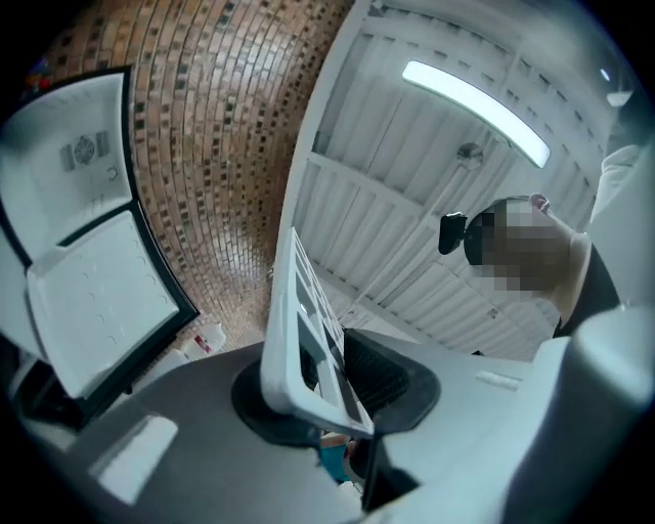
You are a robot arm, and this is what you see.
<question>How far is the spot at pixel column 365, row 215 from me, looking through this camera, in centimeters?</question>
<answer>173.7</answer>
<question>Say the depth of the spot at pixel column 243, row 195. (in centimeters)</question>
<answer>108.5</answer>
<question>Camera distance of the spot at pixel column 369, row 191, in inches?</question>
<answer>62.2</answer>
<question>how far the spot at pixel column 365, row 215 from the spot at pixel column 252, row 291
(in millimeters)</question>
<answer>1880</answer>
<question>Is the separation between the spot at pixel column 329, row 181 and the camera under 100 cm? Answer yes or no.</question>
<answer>No.</answer>
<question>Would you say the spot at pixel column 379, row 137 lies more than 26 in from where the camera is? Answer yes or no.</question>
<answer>Yes.</answer>
